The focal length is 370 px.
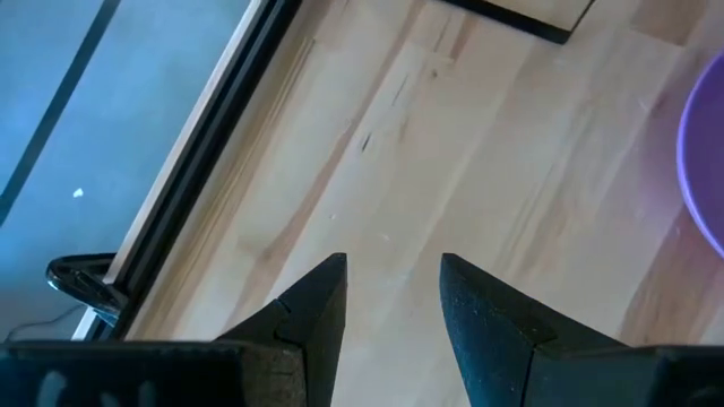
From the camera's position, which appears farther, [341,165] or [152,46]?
[152,46]

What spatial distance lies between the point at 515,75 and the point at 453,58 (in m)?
0.048

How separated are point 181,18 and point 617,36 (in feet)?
5.102

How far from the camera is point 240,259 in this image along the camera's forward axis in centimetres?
29.8

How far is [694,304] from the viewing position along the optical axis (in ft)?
0.766

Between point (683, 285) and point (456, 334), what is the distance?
236 millimetres

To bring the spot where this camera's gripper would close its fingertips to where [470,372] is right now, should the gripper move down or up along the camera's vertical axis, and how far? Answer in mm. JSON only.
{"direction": "down", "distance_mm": 19}

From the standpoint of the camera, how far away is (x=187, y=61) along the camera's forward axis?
1.364 meters

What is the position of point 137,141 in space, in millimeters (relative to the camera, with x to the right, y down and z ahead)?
(-857, -244, 1372)

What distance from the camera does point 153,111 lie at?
4.497 feet

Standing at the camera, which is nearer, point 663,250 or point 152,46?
point 663,250

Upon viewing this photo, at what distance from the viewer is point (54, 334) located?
136.3 cm

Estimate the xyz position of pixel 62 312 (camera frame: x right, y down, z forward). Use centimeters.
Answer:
(-113.7, 40.0, 136.5)

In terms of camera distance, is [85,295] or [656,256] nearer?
[656,256]

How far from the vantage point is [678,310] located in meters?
0.235

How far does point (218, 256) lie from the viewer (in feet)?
0.993

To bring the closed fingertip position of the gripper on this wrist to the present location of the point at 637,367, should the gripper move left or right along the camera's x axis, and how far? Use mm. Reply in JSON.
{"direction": "right", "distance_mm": 20}

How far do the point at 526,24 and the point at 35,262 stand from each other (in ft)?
6.051

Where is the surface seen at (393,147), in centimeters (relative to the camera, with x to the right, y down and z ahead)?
(2.2, -4.5, 28.3)

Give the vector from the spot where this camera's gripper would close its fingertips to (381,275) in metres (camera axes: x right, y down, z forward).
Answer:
(0.003, 0.032, 0.165)

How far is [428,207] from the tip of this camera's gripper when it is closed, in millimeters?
169

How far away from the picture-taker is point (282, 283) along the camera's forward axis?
0.289 meters

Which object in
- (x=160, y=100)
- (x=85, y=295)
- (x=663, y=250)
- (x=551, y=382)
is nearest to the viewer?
(x=551, y=382)

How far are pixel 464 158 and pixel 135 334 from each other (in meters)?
0.309

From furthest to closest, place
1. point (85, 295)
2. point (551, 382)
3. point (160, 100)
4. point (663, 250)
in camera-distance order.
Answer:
point (160, 100), point (85, 295), point (663, 250), point (551, 382)

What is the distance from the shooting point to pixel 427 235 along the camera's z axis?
271 mm

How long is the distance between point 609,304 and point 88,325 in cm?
40.0
